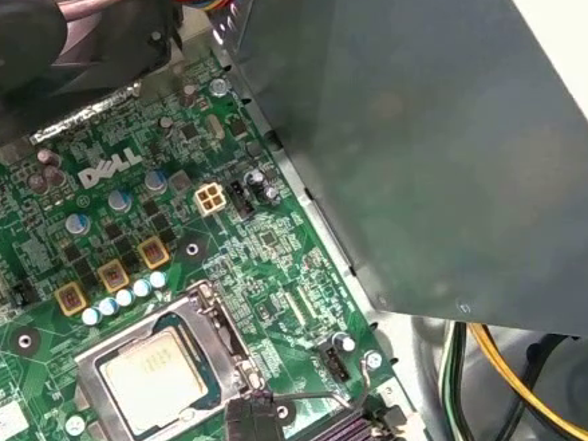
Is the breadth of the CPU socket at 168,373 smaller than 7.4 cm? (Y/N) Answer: Y
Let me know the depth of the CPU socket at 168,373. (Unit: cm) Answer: about 21 cm
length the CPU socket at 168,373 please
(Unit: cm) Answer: about 6 cm
